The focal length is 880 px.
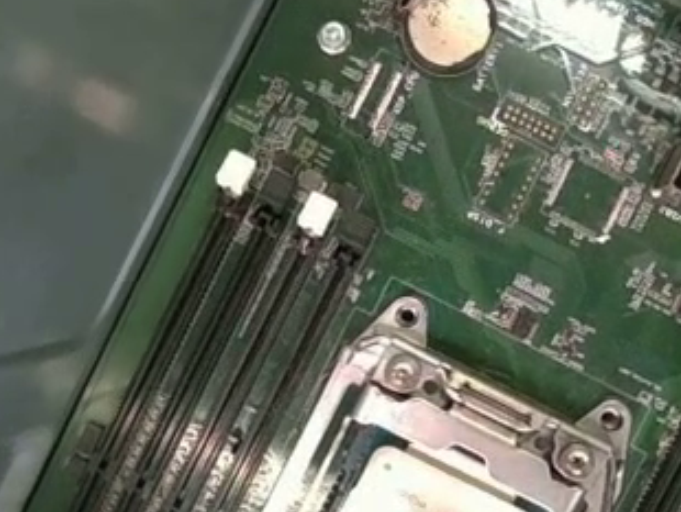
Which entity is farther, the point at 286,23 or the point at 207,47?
the point at 286,23

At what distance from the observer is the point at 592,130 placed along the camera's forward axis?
0.209 metres

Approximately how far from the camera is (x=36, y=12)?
119mm

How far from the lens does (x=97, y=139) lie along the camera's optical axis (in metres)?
0.160

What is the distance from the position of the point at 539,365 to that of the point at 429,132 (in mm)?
63

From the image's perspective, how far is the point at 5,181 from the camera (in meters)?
0.133

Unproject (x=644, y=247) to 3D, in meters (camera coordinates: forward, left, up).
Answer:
(0.208, -0.074, 0.002)

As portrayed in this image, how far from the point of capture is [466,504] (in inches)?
7.97

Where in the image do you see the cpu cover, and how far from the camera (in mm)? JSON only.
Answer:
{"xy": [466, 396], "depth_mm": 205}

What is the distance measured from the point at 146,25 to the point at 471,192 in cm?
8.9

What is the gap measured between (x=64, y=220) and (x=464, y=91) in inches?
3.92

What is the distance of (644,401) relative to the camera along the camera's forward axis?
0.683 ft

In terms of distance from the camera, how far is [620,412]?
0.207 meters

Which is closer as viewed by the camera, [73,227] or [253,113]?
[73,227]

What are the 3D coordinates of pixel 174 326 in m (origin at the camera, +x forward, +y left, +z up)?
(0.212, 0.040, -0.017)

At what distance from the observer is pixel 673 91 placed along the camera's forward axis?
20.8 centimetres

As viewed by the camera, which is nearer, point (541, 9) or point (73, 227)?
point (73, 227)

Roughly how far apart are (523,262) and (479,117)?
0.037 meters
